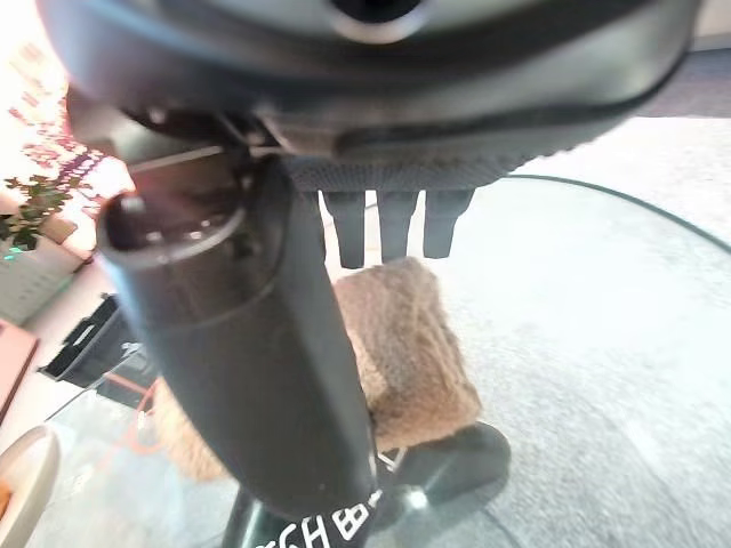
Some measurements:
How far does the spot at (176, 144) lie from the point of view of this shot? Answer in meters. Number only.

0.048

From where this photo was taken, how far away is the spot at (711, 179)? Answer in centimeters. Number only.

51.1

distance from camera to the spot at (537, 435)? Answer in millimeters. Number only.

438

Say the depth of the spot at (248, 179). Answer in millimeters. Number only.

48

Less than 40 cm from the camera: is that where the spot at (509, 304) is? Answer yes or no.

No.

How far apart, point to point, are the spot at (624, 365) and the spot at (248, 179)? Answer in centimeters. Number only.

51.9

